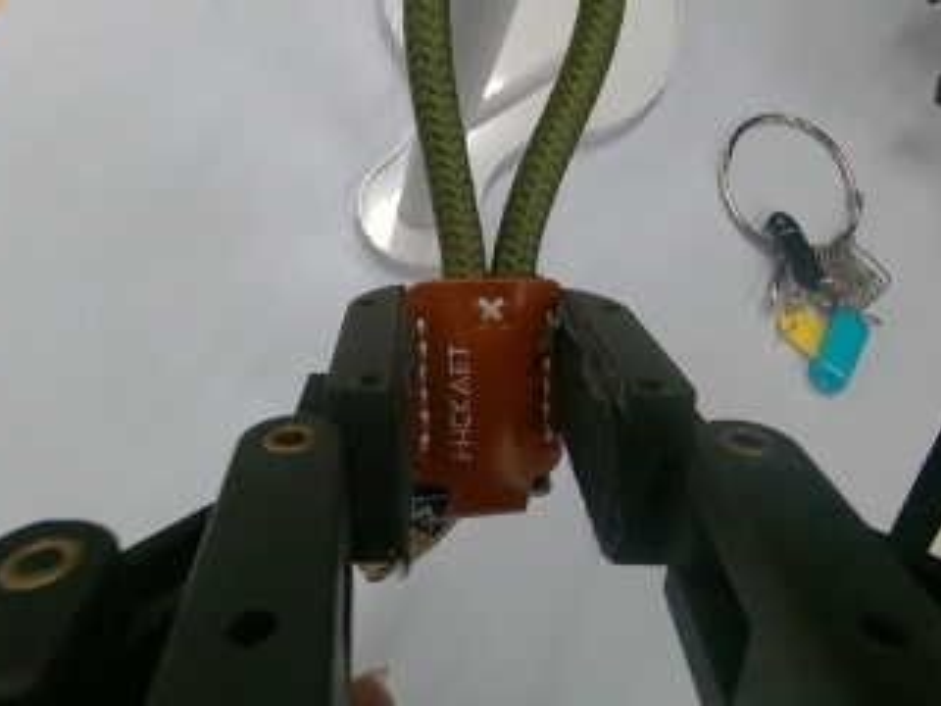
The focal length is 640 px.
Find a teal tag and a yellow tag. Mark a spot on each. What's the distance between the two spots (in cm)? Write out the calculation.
Teal tag: at (830, 372), depth ≈ 32.8 cm
Yellow tag: at (801, 325), depth ≈ 33.5 cm
Gap across the image ≈ 2.7 cm
Depth gap = 33.5 − 32.8 = 0.7 cm
Straight-line distance = √(gap across the image² + depth gap²) = √(2.7² + 0.7²) = 2.8 cm
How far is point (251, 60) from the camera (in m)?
0.32
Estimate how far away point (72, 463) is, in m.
0.26
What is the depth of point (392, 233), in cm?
30.0
